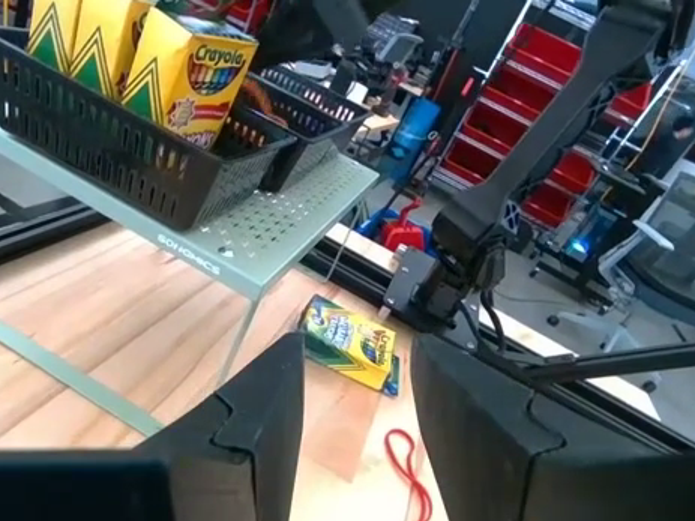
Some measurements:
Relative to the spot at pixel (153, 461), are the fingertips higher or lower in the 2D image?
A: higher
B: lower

A

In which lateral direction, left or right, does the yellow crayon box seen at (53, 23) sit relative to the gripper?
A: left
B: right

A

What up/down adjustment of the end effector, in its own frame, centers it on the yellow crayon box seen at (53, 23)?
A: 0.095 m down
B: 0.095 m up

B

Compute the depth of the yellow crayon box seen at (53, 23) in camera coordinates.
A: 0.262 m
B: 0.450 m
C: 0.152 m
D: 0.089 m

A

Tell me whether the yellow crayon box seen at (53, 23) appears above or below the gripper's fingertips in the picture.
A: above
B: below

A

